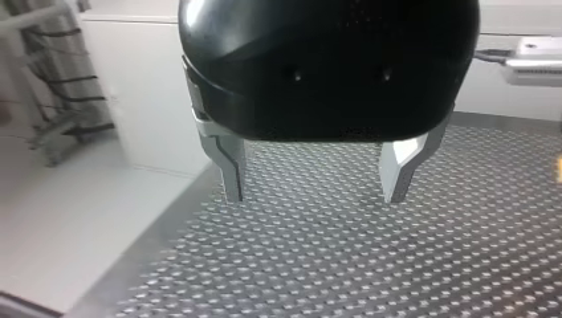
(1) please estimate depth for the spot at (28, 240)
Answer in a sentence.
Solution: In camera coordinates, the spot at (28, 240) has a depth of 1610 millimetres.
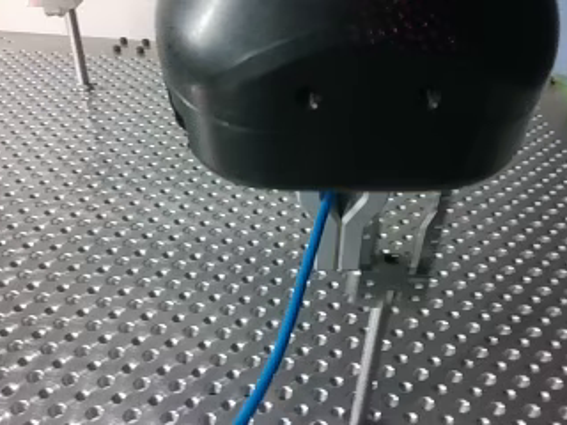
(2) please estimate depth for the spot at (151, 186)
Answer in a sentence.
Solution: In camera coordinates, the spot at (151, 186) has a depth of 463 millimetres.
